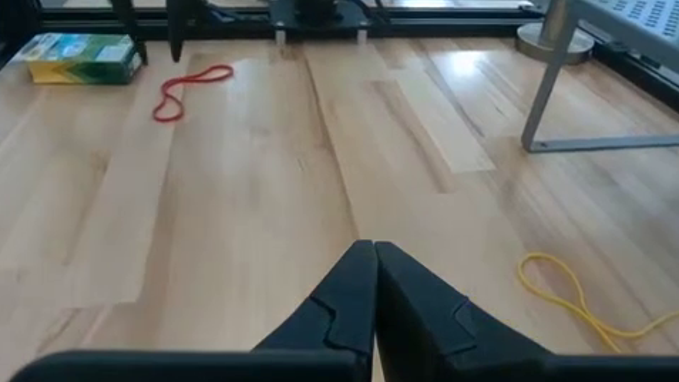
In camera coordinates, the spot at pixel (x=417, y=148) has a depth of 412 millimeters.
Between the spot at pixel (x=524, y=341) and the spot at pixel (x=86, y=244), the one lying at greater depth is the spot at pixel (x=86, y=244).
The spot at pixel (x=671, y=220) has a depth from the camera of 354 millimeters.
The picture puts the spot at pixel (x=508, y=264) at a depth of 307 millimeters.
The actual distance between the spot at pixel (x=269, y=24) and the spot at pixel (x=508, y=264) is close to 436 millimeters.
